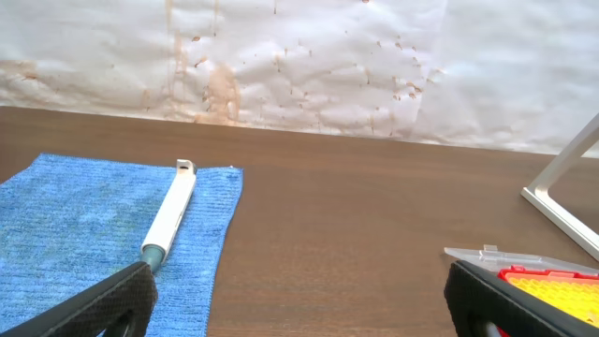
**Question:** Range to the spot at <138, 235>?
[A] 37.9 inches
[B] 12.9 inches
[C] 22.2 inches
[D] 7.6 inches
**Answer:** B

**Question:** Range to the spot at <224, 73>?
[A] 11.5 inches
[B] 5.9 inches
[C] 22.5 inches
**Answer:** C

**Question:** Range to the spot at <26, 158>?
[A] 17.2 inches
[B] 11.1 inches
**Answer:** A

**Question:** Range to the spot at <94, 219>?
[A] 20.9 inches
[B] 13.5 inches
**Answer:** B

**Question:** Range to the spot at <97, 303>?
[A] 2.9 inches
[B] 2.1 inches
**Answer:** A

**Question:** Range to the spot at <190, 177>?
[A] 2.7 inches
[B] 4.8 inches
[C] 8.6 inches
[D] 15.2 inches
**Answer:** D

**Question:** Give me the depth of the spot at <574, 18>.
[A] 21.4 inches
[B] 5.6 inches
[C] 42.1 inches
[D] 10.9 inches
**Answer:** A

